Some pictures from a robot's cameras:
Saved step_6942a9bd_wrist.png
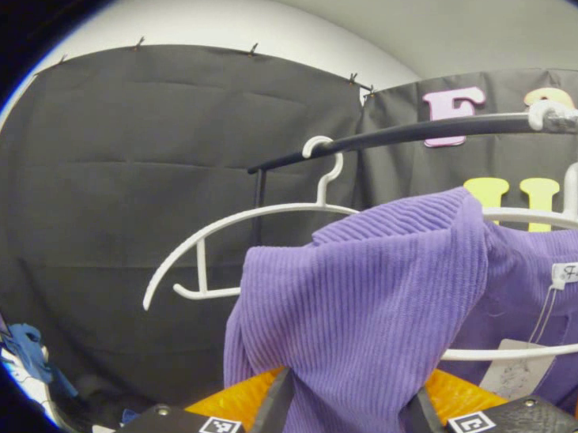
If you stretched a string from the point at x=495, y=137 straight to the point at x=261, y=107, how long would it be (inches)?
37.2 in.
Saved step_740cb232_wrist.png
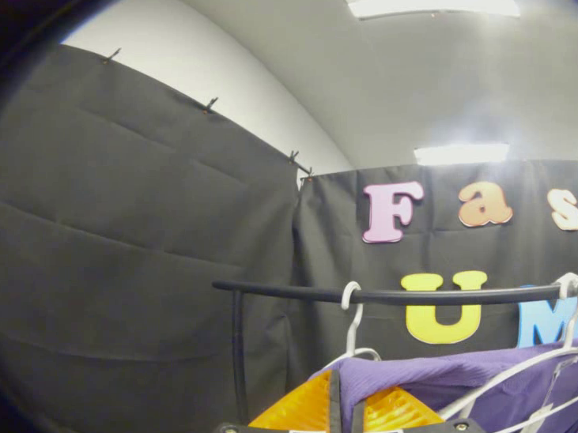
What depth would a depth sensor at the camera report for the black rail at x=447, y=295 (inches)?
8.7 in.
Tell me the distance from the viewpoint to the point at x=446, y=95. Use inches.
69.1 in.
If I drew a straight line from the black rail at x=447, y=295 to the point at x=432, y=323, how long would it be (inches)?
26.5 in.
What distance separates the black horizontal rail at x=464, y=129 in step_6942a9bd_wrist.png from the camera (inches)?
6.0 in.
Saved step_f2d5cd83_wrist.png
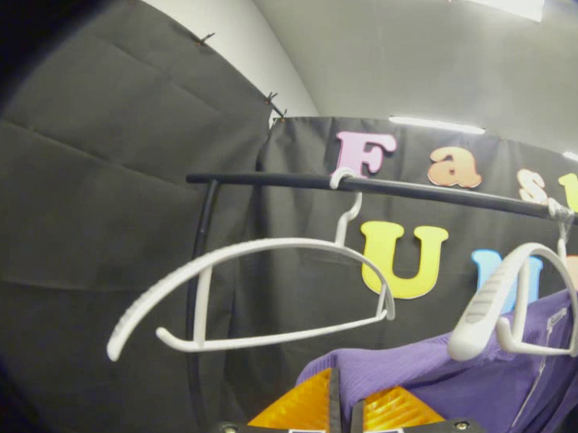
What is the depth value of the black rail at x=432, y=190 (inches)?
9.3 in.
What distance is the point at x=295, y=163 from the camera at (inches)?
44.8 in.
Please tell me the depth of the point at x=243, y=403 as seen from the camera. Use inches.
26.9 in.
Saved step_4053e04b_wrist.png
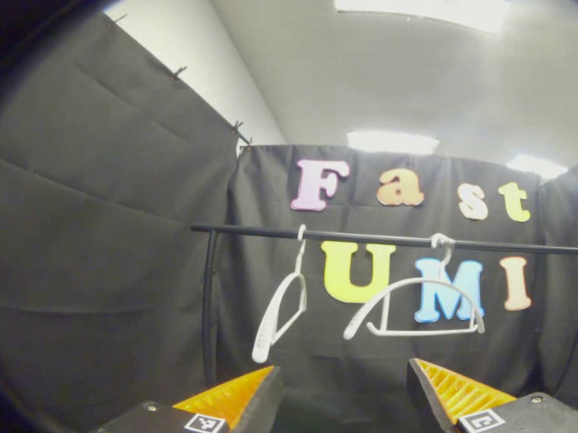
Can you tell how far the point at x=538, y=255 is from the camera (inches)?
30.3 in.
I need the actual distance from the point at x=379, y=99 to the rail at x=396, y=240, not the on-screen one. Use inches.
100.3 in.
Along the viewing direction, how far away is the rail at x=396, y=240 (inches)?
17.3 in.
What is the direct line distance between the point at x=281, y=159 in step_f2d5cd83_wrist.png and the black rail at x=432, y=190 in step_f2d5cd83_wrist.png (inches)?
38.2 in.
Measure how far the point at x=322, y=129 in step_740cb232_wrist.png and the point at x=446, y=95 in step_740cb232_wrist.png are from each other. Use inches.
54.6 in.
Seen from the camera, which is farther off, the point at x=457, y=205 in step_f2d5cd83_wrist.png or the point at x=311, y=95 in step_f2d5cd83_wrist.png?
The point at x=311, y=95 in step_f2d5cd83_wrist.png.
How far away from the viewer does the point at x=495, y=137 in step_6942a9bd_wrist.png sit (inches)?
25.5 in.
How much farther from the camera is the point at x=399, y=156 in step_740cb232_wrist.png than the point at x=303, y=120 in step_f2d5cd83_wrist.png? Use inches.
68.8 in.
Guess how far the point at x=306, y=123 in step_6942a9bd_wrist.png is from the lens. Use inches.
41.9 in.
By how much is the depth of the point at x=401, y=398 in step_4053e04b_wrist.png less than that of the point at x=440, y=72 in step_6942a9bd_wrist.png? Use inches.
56.4 in.
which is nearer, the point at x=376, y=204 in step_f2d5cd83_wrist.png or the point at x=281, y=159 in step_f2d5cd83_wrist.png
The point at x=376, y=204 in step_f2d5cd83_wrist.png.
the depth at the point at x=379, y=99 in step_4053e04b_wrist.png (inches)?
92.3 in.
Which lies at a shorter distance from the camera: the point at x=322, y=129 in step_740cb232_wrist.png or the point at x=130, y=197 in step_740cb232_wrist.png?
The point at x=130, y=197 in step_740cb232_wrist.png.
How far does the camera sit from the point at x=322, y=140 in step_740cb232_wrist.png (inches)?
101.6 in.
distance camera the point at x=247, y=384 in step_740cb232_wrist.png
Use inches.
27.2 in.
